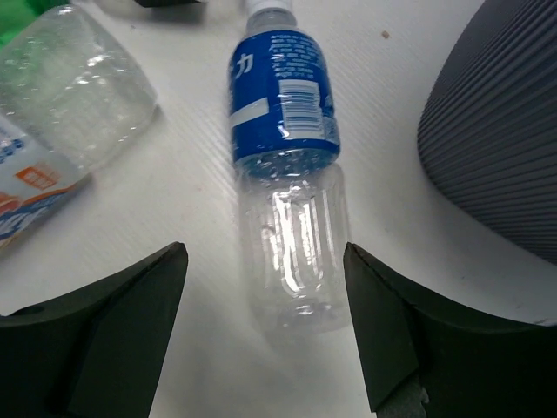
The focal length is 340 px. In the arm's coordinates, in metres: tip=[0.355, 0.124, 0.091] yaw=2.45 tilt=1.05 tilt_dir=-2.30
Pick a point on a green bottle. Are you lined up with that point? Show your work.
Green bottle: at (18, 13)
Going straight down, the gripper lands at: (260, 258)
Error right in the picture ≈ -0.152 m
Error up in the picture ≈ 0.146 m
Picture right, in the arm's axes = (cos(yaw), sin(yaw)) = (cos(2.45), sin(2.45)) = (-0.770, 0.638)
Picture up, in the arm's axes = (-sin(yaw), cos(yaw)) = (-0.638, -0.770)
Move = error right · picture right + error up · picture up = -0.152 · (-0.770, 0.638) + 0.146 · (-0.638, -0.770) = (0.024, -0.209) m
Goal = tip + move = (0.355, 0.124) + (0.024, -0.209) = (0.379, -0.085) m
Distance to move = √(0.024² + (-0.209)²) = 0.210 m
Lined up (within 0.02 m)? 0.210 ≥ 0.02, so no
